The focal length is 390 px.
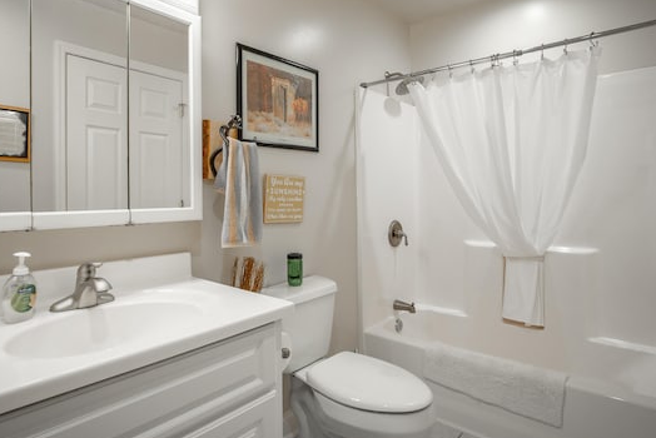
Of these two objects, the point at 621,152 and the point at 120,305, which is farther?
the point at 621,152

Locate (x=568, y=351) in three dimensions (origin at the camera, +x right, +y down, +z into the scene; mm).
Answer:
(1306, 717, 2230)

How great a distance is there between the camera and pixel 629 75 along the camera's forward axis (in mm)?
2109

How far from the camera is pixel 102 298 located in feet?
3.66

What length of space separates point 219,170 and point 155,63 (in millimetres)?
434

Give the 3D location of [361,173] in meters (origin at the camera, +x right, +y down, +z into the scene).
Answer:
(0.19, -0.27, 2.27)

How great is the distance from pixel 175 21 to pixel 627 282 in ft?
8.19

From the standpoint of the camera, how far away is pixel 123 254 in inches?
50.1

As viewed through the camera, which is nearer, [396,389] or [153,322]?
[153,322]

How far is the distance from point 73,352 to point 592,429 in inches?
77.3

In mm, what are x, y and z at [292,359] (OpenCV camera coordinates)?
(-154, 589, 1636)

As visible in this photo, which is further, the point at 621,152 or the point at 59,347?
the point at 621,152

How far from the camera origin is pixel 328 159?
6.96 ft

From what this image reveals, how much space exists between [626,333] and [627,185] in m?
0.77

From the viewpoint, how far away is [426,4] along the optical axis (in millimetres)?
2524

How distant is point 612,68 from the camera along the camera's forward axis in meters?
2.17

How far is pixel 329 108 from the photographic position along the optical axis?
2124 millimetres

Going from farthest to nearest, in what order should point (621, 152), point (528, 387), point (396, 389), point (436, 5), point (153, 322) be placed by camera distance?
point (436, 5) → point (621, 152) → point (528, 387) → point (396, 389) → point (153, 322)

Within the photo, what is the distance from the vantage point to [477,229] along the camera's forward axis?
2.58 metres

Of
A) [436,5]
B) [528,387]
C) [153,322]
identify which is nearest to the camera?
[153,322]

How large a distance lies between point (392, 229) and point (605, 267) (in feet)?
3.75

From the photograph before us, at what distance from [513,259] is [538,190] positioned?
0.39m

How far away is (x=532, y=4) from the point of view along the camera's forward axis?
7.75 ft
